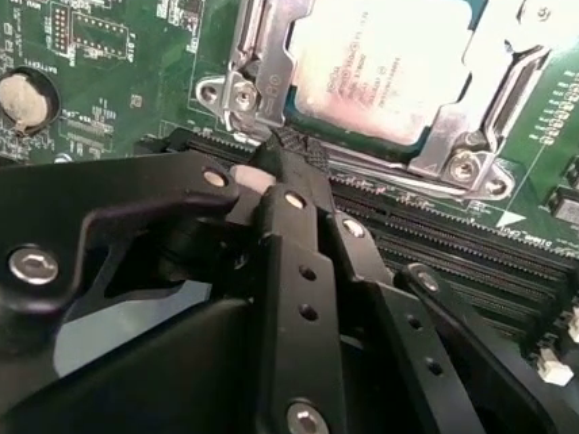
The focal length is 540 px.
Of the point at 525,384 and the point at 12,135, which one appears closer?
the point at 525,384

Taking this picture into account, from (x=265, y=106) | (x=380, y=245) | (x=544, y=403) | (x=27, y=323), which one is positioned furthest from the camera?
(x=380, y=245)

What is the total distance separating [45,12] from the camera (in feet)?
0.552

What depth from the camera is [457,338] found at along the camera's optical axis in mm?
109

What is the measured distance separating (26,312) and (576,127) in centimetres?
14.8

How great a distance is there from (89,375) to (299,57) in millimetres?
112

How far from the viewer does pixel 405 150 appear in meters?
0.164

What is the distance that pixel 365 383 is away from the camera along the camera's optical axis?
0.283 ft

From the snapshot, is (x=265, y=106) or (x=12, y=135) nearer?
(x=265, y=106)

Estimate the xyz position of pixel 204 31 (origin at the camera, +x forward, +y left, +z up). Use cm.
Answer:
(16.0, 2.6, 5.7)

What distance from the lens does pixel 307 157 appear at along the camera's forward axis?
0.150m

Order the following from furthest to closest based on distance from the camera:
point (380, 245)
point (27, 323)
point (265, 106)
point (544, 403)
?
point (380, 245)
point (265, 106)
point (544, 403)
point (27, 323)

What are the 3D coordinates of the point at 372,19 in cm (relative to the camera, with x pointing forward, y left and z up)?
(14.1, -2.2, 5.2)

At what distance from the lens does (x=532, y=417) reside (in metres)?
0.094

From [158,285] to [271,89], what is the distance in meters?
0.077

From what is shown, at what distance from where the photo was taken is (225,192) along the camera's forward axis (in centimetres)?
10.8

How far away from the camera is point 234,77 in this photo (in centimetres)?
16.1

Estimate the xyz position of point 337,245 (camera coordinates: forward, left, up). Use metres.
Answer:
(0.119, -0.010, -0.006)

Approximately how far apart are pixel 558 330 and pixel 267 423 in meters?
0.144

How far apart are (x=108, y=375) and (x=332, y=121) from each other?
0.366ft

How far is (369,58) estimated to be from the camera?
0.483 feet

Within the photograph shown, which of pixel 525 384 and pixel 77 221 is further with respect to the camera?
pixel 525 384
